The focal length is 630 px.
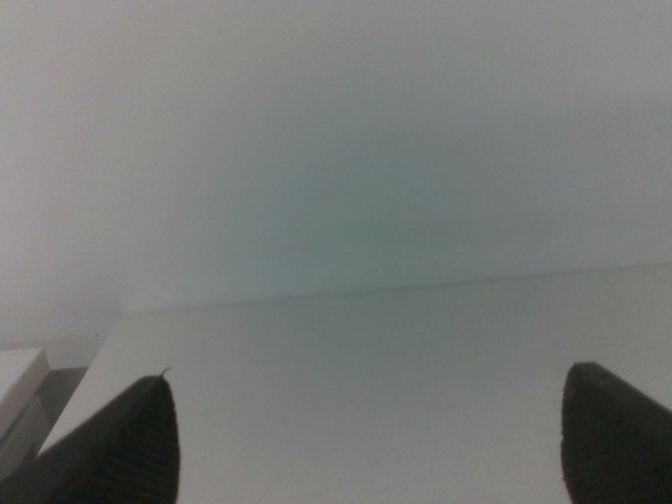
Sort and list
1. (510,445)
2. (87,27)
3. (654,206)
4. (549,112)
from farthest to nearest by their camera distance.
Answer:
(654,206), (549,112), (87,27), (510,445)

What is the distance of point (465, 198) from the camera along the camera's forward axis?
635 millimetres

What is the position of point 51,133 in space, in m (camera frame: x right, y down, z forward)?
(-0.262, -0.109, 0.597)

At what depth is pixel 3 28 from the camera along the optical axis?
56.1cm

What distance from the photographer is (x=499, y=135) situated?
24.05 inches

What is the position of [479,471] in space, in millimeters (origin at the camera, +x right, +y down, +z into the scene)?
(92, 140, 403)

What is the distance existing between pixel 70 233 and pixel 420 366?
36.7cm

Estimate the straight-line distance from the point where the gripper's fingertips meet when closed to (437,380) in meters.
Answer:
0.397

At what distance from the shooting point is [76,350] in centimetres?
68.6

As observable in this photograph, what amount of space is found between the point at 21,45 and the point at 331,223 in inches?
12.51

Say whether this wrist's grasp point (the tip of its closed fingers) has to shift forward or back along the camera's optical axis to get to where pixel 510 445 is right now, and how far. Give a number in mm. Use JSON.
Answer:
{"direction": "forward", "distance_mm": 303}

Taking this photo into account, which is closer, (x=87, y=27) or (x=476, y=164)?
(x=87, y=27)

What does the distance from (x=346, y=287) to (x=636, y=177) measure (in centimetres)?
31.5

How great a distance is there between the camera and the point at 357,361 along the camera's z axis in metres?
0.542

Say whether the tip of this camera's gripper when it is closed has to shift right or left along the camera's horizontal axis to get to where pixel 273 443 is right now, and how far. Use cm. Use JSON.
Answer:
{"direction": "left", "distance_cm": 5.2}

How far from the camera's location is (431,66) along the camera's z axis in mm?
585

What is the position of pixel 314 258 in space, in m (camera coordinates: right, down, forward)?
(-0.022, 0.007, 0.655)

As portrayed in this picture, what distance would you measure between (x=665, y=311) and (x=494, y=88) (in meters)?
0.257

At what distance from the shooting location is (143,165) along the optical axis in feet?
2.005

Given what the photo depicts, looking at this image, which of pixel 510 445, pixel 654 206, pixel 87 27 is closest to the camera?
pixel 510 445

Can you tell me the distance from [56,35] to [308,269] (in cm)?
31.3

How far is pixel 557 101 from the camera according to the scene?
600mm

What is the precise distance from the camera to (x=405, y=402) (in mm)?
478

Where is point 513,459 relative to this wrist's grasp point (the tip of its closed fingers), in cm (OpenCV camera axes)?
(10.7, 10.6, 28.9)

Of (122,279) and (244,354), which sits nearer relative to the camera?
(244,354)

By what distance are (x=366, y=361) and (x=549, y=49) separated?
332 millimetres
